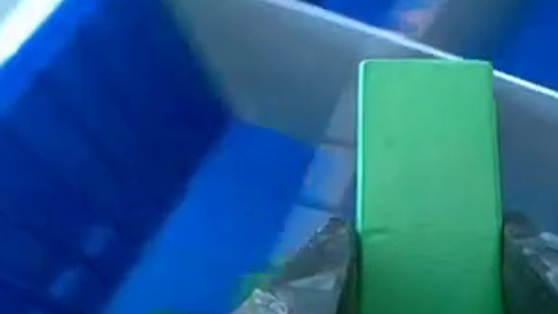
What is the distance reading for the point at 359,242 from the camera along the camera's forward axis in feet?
0.321

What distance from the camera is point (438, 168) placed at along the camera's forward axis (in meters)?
0.110

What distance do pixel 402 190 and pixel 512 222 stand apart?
0.071 feet

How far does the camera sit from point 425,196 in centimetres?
10.9

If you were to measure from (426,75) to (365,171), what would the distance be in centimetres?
2.3

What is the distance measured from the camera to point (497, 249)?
9.3cm

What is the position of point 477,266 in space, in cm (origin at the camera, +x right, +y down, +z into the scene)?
(3.5, 2.0, 10.4)

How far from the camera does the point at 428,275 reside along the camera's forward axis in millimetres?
105

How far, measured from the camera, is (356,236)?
97 millimetres

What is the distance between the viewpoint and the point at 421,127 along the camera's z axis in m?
0.112

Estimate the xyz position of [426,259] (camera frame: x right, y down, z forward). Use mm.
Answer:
(27, 18, 106)

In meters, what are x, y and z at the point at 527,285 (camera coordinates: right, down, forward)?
(0.034, 0.018, 0.080)

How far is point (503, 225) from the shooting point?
0.095m

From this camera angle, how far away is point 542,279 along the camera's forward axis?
0.075m
